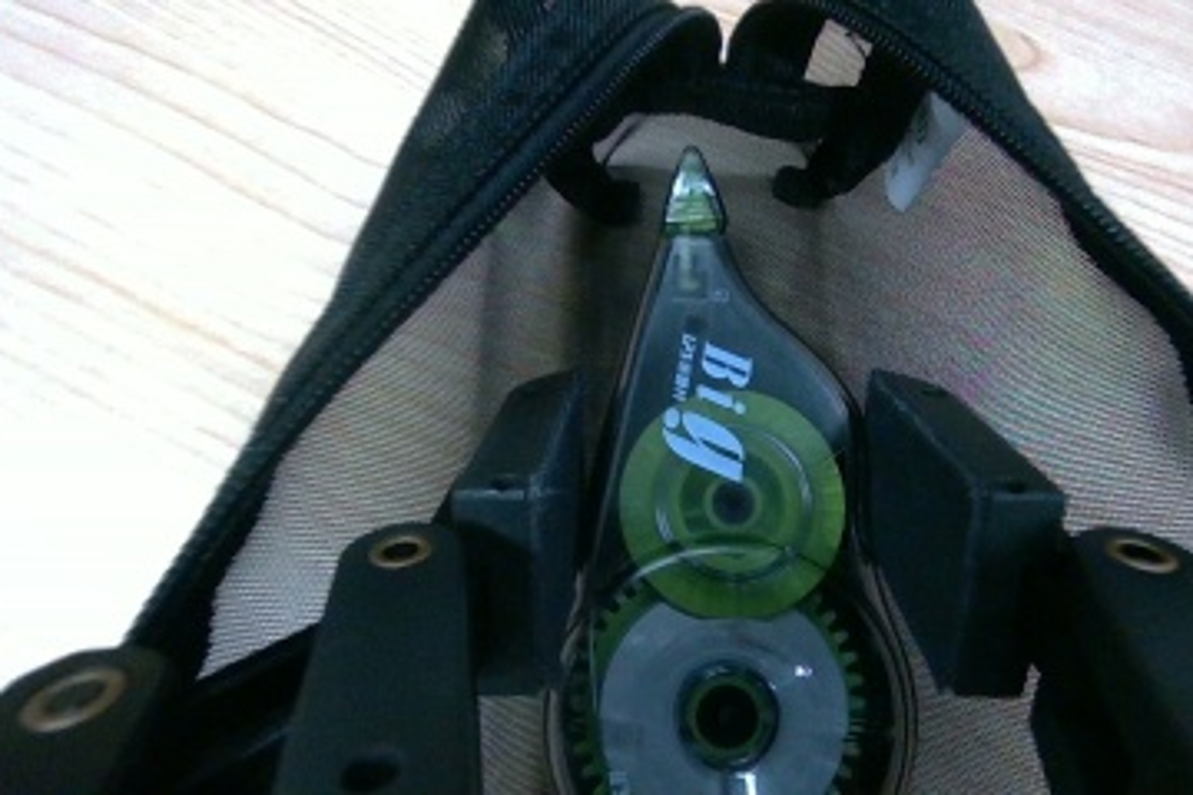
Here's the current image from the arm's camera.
(1) Tell me how wide the disc near 734,511 is.
1. 4.0 centimetres
2. 2.7 centimetres
Solution: 2. 2.7 centimetres
(2) Who's closer to the camera, the disc near 734,511 or the black pouch near 952,273?
1. the disc
2. the black pouch
Solution: 1. the disc
